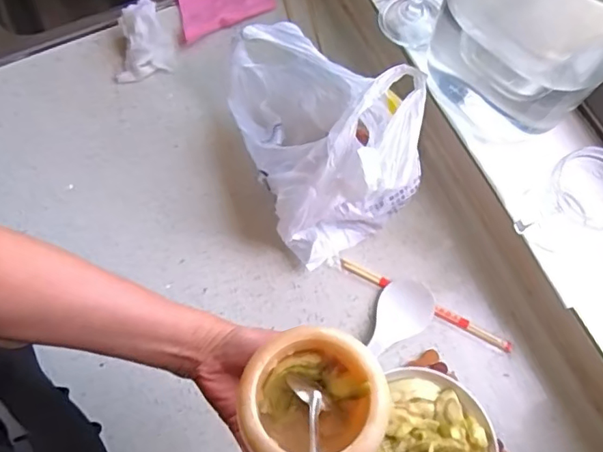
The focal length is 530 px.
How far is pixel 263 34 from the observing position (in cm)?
62.3

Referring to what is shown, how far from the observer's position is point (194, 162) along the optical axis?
2.356 feet

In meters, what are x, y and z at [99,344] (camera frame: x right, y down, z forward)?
(-0.161, 0.094, 0.428)

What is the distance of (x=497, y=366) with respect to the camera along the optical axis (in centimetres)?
64.0

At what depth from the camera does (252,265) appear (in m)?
0.676

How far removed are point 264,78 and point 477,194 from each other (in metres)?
0.313

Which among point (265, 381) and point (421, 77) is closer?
point (265, 381)

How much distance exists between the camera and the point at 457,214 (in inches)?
26.49

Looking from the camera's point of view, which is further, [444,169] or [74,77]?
[74,77]

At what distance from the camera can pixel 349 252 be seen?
0.681m

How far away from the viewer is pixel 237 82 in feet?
2.293

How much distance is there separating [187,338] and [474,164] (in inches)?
16.17

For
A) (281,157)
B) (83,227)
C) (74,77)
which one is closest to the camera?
(281,157)

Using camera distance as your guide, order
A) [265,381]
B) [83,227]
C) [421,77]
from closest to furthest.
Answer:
[265,381]
[421,77]
[83,227]

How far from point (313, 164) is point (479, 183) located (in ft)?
0.706

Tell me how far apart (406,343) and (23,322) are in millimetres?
420

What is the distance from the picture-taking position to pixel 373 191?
56.4cm

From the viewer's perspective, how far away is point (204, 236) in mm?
691

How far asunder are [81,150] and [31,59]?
172 millimetres

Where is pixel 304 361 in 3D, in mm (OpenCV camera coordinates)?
(2, 100, 395)

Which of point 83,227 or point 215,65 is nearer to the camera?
point 83,227

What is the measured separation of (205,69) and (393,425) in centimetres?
53.6

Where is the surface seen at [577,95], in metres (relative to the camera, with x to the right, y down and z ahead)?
(0.282, -0.134, 0.541)
